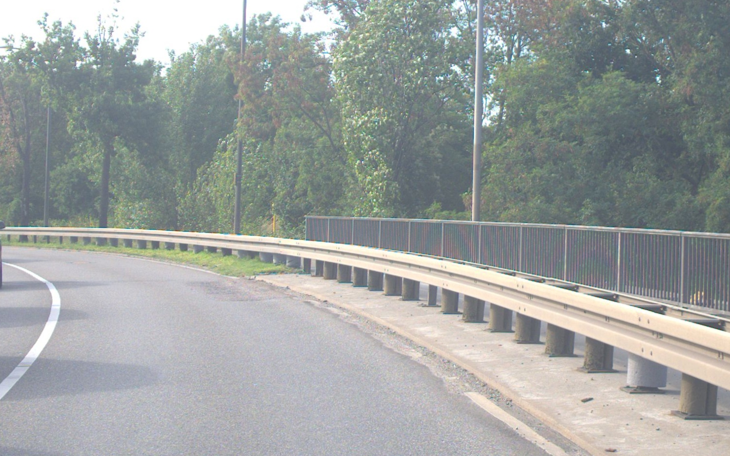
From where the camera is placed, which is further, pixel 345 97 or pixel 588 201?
pixel 345 97

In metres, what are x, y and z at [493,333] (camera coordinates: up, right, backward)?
(-1.05, 1.29, -16.78)

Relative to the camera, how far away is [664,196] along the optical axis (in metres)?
30.4

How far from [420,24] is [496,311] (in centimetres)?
2104

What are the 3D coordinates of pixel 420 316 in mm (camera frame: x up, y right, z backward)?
(-1013, 643, -19282)

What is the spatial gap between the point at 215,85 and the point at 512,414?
196ft

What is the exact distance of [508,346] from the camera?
1546 centimetres

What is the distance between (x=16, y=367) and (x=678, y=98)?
2175cm

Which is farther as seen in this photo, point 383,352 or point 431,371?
point 383,352

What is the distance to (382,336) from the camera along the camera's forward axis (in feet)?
57.8

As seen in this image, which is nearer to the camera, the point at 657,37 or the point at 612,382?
the point at 612,382

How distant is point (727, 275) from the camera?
737 inches

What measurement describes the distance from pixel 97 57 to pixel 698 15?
30278 mm

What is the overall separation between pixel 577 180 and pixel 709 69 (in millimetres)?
3137

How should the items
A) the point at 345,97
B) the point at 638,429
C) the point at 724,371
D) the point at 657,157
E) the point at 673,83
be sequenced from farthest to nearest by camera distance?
the point at 345,97 → the point at 673,83 → the point at 657,157 → the point at 638,429 → the point at 724,371

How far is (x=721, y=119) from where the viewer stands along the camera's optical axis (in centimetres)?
3037

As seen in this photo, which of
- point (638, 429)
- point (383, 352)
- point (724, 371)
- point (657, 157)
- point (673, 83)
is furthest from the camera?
point (673, 83)

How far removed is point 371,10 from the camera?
44.1 m

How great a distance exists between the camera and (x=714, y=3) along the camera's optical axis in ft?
103

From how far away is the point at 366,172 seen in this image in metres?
44.3

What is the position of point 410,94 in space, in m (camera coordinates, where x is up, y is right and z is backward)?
(3.10, 1.07, -39.09)

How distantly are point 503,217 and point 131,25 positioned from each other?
91.6 ft

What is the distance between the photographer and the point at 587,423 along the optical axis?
10559 mm
